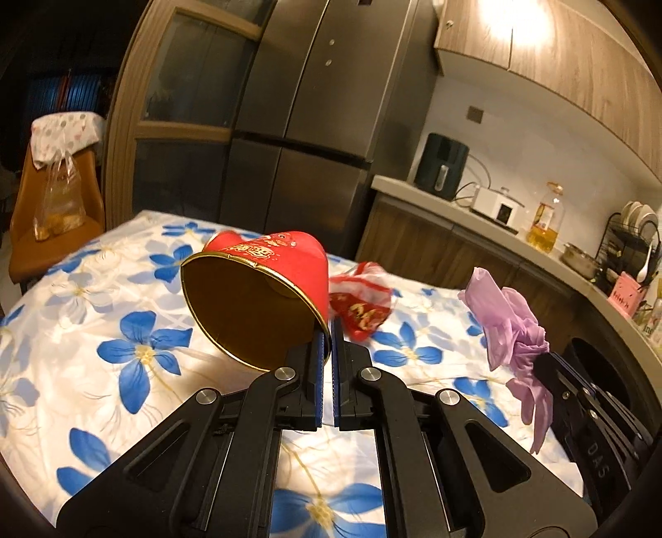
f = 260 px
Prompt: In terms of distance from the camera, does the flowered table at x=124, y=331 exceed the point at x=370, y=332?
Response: nope

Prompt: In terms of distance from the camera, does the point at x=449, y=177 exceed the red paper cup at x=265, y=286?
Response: yep

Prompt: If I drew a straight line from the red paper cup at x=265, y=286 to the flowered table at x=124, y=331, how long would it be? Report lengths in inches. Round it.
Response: around 6 in

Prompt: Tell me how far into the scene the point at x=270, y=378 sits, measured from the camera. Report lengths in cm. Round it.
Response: around 8 cm

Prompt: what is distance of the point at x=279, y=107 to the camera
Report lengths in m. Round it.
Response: around 0.89 m

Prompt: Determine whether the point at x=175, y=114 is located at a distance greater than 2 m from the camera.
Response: nope

